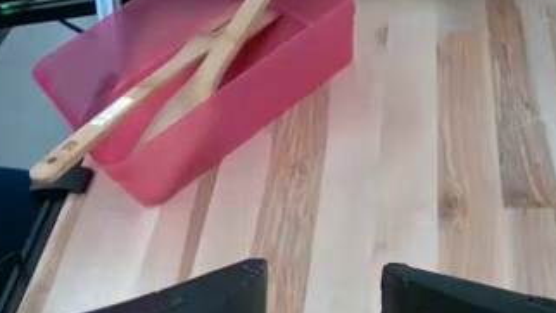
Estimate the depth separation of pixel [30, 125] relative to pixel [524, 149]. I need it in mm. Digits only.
1589
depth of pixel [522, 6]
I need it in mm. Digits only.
504
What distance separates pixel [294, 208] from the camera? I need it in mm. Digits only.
428
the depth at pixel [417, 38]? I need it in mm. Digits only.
513
